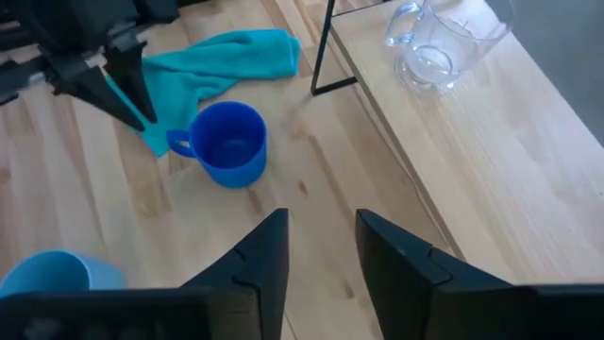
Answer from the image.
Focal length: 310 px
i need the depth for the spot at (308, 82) The camera sees the spot at (308, 82) at a depth of 0.482 meters.
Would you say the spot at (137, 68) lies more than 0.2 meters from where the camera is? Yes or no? yes
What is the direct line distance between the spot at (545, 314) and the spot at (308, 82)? Straight-line distance, the spot at (545, 314) to the spot at (308, 82): 0.471 meters.
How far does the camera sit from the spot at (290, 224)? From where the picture was taken, the spot at (290, 224) is about 0.406 meters away.
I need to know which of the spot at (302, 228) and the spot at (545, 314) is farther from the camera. Checking the spot at (302, 228) against the spot at (545, 314), the farther from the camera turns out to be the spot at (302, 228).
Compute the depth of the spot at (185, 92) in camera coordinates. The estimated depth of the spot at (185, 92) from the camera is 0.442 meters.
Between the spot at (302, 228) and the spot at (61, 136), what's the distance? The distance from the spot at (302, 228) to the spot at (61, 136) is 0.354 meters.
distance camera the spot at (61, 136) From the lens, the spot at (61, 136) is about 0.421 meters away.
